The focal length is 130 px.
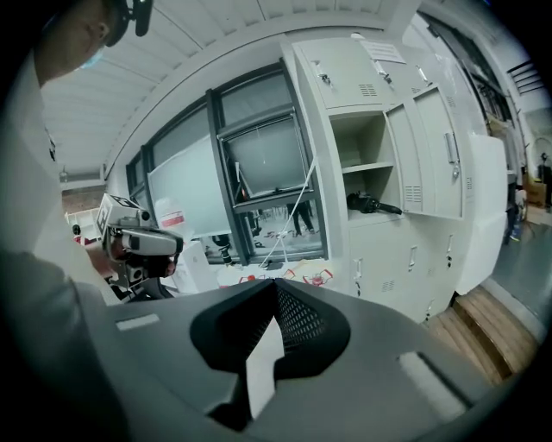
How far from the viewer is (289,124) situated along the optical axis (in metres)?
1.13

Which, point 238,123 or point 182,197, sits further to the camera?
point 182,197

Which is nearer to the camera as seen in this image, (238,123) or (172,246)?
(172,246)

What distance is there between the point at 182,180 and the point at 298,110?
1.66 meters

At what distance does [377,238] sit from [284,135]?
4.013ft

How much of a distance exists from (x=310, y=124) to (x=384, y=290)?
1.07m

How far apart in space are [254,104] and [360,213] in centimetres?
156.6

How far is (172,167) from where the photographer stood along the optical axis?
5.051 ft

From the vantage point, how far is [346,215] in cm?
47.5

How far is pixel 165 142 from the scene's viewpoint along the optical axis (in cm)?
153.9

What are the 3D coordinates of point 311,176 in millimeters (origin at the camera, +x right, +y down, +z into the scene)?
(304, -353, 1079)

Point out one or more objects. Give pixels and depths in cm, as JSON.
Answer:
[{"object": "black umbrella", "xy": [373, 205], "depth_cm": 48.7}]

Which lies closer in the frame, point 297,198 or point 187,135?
point 297,198

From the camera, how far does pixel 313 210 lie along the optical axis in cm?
136.0

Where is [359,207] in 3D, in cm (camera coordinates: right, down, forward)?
(39.1, -4.6, 55.6)

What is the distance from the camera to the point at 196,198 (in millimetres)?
1505

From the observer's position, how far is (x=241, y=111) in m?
1.25

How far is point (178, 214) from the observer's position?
3.312 feet
